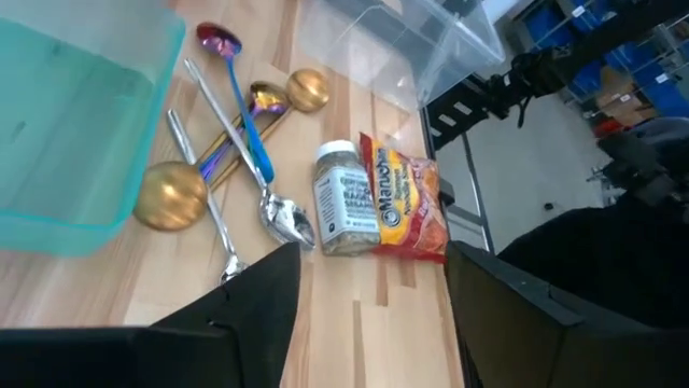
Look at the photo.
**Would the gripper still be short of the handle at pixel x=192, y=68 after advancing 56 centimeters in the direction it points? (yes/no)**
no

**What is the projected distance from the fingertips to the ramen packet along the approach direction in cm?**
Along the gripper's pointing direction, the ramen packet lies ahead of the fingertips by 27.4 centimeters.

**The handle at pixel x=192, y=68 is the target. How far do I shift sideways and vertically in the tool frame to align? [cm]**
The alignment correction needed for the handle at pixel x=192, y=68 in the end effector's frame is 15.4 centimeters left and 5.8 centimeters up.

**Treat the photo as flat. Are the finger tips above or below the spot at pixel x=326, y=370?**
The finger tips appear above the spot at pixel x=326, y=370 in the photo.

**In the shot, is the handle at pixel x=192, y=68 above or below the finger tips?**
The handle at pixel x=192, y=68 appears above the finger tips in the shot.

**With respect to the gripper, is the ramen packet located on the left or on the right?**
To center on the ramen packet, the arm must translate right.

